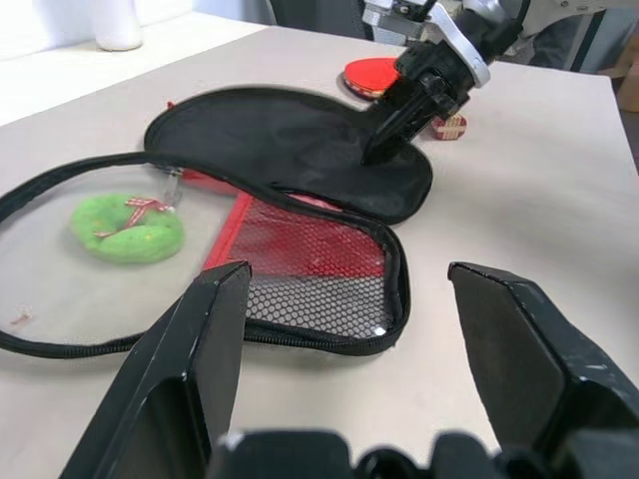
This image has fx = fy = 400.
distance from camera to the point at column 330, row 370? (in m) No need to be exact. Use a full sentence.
The point at column 330, row 370 lies at roughly 0.21 m from the camera.

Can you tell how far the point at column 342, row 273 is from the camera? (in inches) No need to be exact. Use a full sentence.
The camera is separated from the point at column 342, row 273 by 10 in.

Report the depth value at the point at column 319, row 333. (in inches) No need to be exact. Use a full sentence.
The point at column 319, row 333 has a depth from the camera of 8 in.

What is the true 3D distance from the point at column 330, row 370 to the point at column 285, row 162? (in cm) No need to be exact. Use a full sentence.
The distance separating the point at column 330, row 370 and the point at column 285, row 162 is roughly 21 cm.

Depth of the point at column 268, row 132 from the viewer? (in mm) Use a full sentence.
The camera sees the point at column 268, row 132 at a depth of 411 mm.

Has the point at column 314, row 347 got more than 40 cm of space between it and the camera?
no

